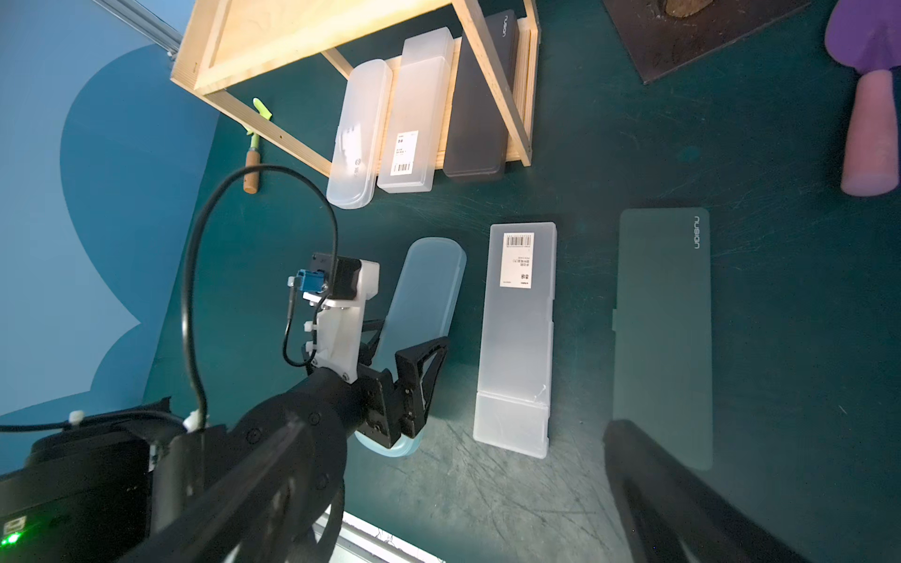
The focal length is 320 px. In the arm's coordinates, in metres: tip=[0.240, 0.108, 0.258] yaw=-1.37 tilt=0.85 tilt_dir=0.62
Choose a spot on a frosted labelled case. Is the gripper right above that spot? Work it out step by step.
Frosted labelled case: pixel (517, 323)
Spot straight below the gripper: (557, 392)
Offset right in the image ≈ -0.031 m
Offset up in the image ≈ 0.062 m
Image right, in the arm's axes = (cos(yaw), sin(yaw)) = (cos(-1.37), sin(-1.37)) = (0.199, -0.980)
Image up, in the arm's axes = (-sin(yaw), cos(yaw)) = (0.980, 0.199)
Move = offset right · image right + offset up · image up = -0.031 · (0.199, -0.980) + 0.062 · (0.980, 0.199) = (0.055, 0.043) m
Goal = tip + move = (0.240, 0.108) + (0.055, 0.043) = (0.295, 0.151) m
Length of the move = √(0.055² + 0.043²) = 0.070 m
Lined up (within 0.02 m)? 0.070 ≥ 0.02, so no
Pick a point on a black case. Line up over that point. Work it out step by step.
Black case: pixel (477, 132)
Spot straight below the gripper: (557, 392)
Offset right in the image ≈ -0.061 m
Offset up in the image ≈ 0.268 m
Image right, in the arm's axes = (cos(yaw), sin(yaw)) = (cos(-1.37), sin(-1.37)) = (0.199, -0.980)
Image up, in the arm's axes = (-sin(yaw), cos(yaw)) = (0.980, 0.199)
Move = offset right · image right + offset up · image up = -0.061 · (0.199, -0.980) + 0.268 · (0.980, 0.199) = (0.251, 0.113) m
Goal = tip + move = (0.240, 0.108) + (0.251, 0.113) = (0.491, 0.221) m
Length of the move = √(0.251² + 0.113²) = 0.275 m
Already lined up (within 0.02 m)? 0.275 ≥ 0.02, so no
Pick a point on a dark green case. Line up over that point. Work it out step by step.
Dark green case: pixel (661, 313)
Spot straight below the gripper: (557, 392)
Offset right in the image ≈ 0.095 m
Offset up in the image ≈ 0.064 m
Image right, in the arm's axes = (cos(yaw), sin(yaw)) = (cos(-1.37), sin(-1.37)) = (0.199, -0.980)
Image up, in the arm's axes = (-sin(yaw), cos(yaw)) = (0.980, 0.199)
Move = offset right · image right + offset up · image up = 0.095 · (0.199, -0.980) + 0.064 · (0.980, 0.199) = (0.082, -0.080) m
Goal = tip + move = (0.240, 0.108) + (0.082, -0.080) = (0.322, 0.028) m
Length of the move = √(0.082² + (-0.080)²) = 0.115 m
Already lined up (within 0.02 m)? 0.115 ≥ 0.02, so no
